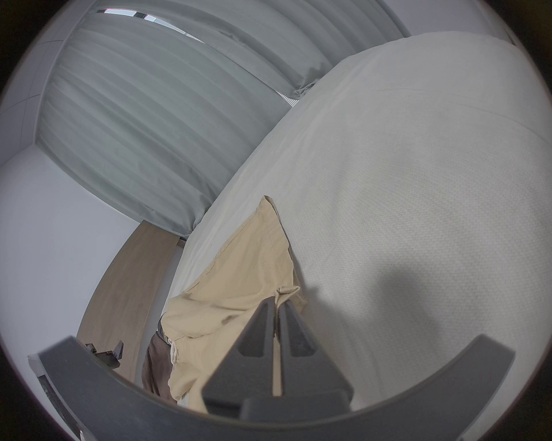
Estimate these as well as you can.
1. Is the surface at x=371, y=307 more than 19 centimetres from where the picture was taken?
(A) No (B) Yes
A
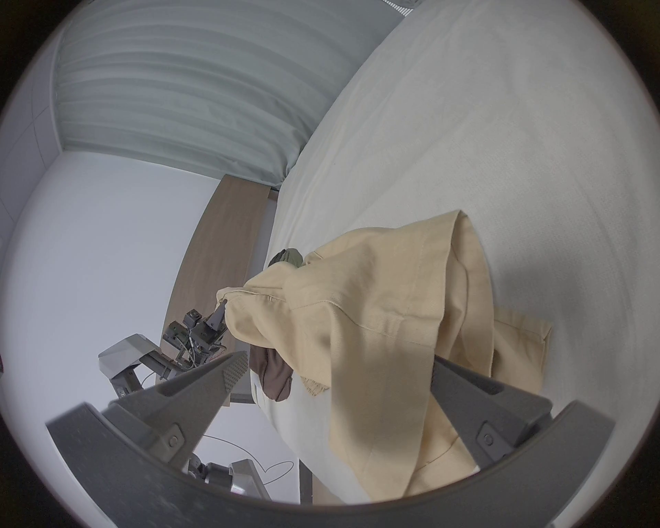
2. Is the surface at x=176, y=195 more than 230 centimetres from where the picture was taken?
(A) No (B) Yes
A
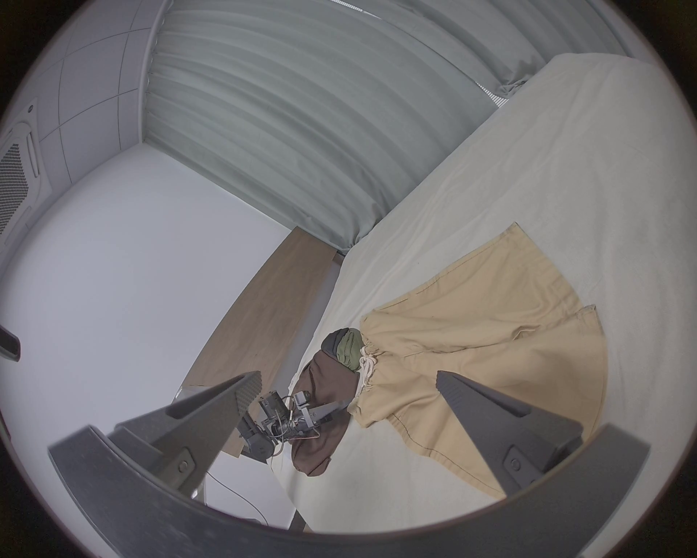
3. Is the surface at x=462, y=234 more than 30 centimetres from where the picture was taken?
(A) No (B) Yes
B
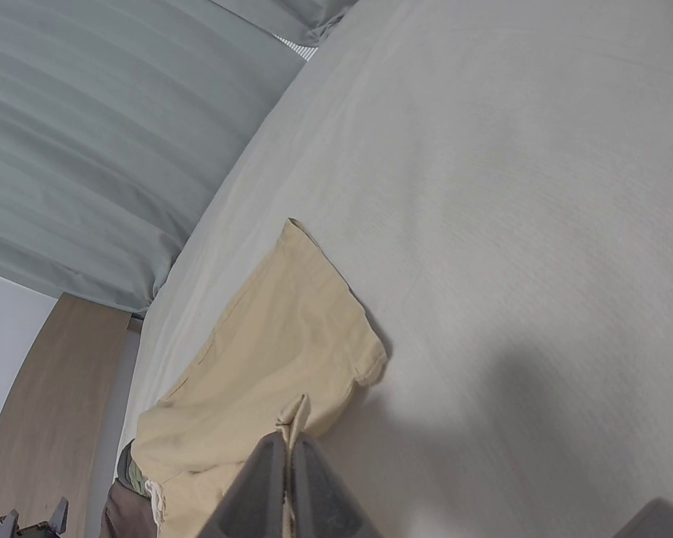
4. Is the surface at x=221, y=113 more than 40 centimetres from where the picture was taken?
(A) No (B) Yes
B
